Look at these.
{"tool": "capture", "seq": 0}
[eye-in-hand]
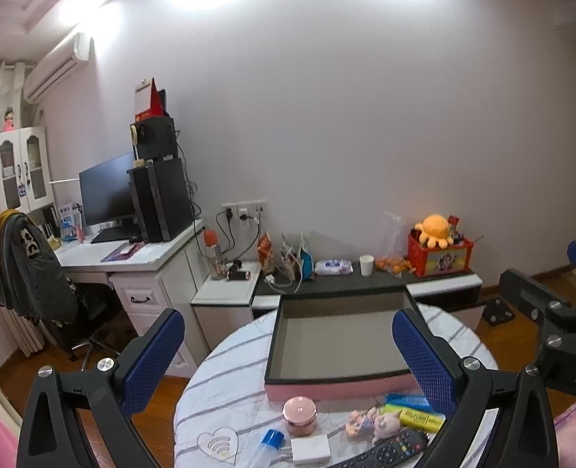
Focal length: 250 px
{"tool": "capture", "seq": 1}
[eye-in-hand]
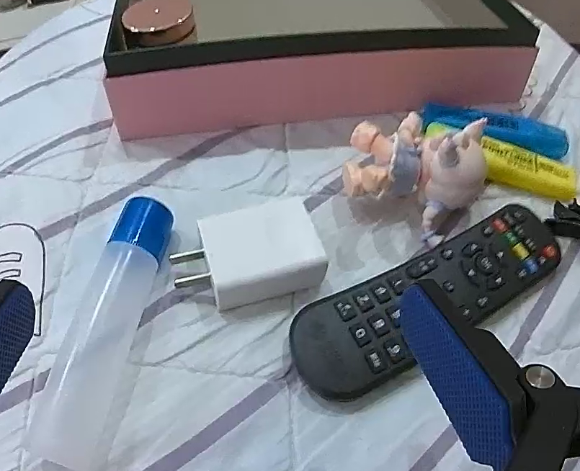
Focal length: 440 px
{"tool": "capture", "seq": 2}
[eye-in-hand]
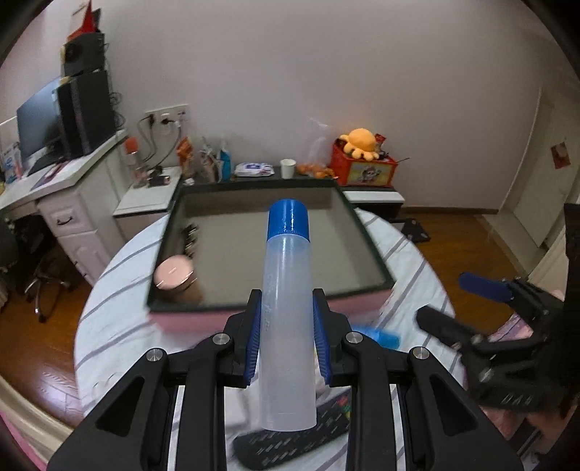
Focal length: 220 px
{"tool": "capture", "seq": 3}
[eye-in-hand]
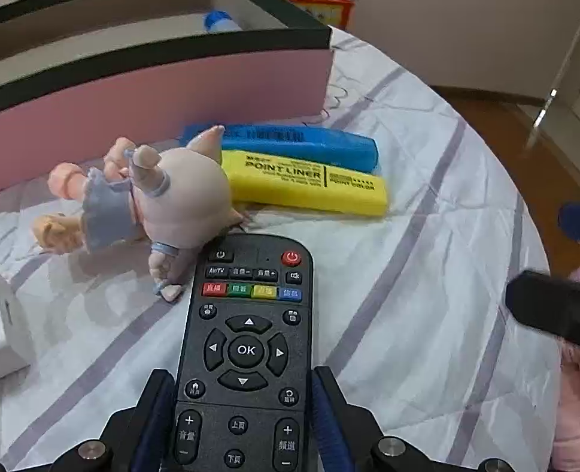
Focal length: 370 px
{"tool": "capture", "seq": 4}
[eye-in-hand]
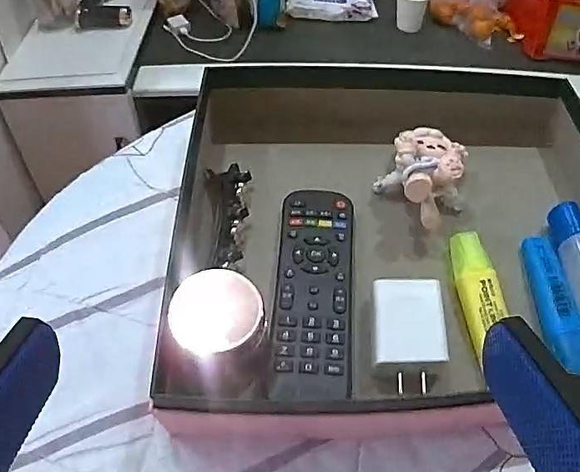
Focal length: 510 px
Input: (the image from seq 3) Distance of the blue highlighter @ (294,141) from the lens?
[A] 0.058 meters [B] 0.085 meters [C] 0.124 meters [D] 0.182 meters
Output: [D] 0.182 meters
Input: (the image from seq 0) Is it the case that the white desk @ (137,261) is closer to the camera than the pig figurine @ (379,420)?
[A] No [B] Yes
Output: [A] No
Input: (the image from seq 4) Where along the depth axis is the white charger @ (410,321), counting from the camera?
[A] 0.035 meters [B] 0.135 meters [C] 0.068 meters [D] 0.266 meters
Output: [D] 0.266 meters
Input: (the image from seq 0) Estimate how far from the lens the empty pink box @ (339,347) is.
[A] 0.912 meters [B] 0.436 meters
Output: [B] 0.436 meters
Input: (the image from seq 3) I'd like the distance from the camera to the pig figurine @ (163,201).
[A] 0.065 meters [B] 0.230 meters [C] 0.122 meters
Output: [C] 0.122 meters
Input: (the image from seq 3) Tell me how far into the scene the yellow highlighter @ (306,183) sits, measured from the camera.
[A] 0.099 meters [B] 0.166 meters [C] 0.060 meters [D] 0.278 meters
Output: [B] 0.166 meters
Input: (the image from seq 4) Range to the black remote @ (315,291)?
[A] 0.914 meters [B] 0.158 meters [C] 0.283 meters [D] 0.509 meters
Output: [C] 0.283 meters
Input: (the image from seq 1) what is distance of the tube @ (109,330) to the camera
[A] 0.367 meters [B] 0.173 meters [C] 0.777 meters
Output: [B] 0.173 meters
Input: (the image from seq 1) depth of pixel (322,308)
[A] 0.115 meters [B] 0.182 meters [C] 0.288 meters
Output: [B] 0.182 meters
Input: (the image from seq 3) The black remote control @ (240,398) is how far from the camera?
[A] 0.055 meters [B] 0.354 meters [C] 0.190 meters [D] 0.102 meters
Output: [D] 0.102 meters
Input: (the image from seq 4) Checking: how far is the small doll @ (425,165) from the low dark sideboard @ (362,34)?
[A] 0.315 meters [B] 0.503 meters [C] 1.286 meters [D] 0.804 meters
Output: [D] 0.804 meters
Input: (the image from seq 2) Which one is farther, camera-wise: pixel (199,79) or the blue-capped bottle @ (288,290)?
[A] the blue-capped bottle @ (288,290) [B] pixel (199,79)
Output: [B] pixel (199,79)
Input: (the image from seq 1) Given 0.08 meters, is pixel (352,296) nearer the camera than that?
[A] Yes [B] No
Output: [B] No
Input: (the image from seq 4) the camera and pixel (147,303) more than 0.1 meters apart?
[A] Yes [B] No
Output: [A] Yes
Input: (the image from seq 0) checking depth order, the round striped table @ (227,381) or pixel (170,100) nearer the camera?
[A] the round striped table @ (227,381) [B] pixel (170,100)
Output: [A] the round striped table @ (227,381)
